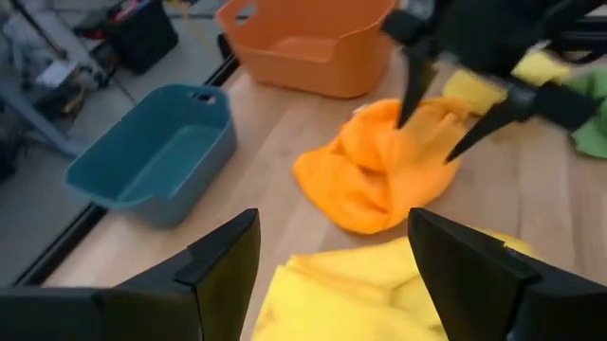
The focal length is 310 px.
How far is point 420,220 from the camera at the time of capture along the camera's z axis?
0.097 metres

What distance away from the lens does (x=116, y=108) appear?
222.2 centimetres

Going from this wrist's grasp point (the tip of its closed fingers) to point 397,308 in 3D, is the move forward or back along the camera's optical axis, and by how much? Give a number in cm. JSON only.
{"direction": "forward", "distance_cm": 15.0}

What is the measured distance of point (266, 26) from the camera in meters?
0.587

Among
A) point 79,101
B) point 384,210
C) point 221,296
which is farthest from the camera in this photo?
point 79,101

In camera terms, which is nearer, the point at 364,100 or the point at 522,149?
the point at 522,149

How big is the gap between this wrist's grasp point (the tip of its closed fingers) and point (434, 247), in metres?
0.035

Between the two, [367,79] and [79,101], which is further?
[79,101]

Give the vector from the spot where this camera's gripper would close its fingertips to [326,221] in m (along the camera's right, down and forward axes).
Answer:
(0.014, 0.036, 0.247)

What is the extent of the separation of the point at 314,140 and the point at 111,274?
0.304m

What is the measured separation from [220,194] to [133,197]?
12.7cm

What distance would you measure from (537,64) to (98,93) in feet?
9.339

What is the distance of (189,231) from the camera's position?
37.8cm

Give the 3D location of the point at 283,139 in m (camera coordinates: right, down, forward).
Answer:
(-0.034, -0.051, 0.456)

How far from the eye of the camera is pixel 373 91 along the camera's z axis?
493 mm

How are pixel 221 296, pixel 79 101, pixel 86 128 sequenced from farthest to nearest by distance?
pixel 79 101 → pixel 86 128 → pixel 221 296

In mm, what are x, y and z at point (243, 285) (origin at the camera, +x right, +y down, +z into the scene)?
(-18, 31, 86)

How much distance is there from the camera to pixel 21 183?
1896mm

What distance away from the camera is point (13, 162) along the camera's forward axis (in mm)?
2045

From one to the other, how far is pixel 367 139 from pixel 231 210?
19.1 centimetres

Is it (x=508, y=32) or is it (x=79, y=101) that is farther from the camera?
(x=79, y=101)

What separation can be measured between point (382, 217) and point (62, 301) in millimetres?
304

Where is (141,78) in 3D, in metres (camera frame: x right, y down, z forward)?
(-1.323, -0.772, 2.459)

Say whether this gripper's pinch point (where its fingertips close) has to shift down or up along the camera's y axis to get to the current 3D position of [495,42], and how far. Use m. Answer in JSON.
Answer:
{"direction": "up", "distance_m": 0.113}

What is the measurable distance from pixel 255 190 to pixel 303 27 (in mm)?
371

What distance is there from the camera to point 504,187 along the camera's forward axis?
34.4 centimetres

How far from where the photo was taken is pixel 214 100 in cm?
44.1
